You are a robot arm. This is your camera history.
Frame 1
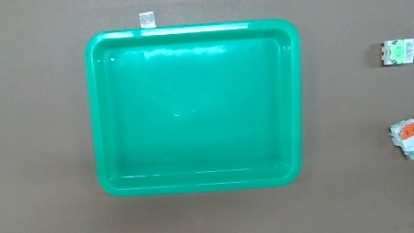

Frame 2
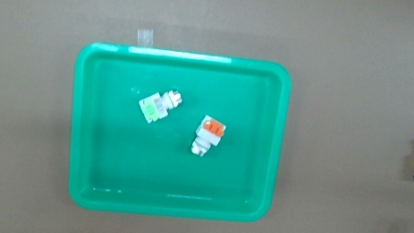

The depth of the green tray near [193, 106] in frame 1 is 22.5 inches.
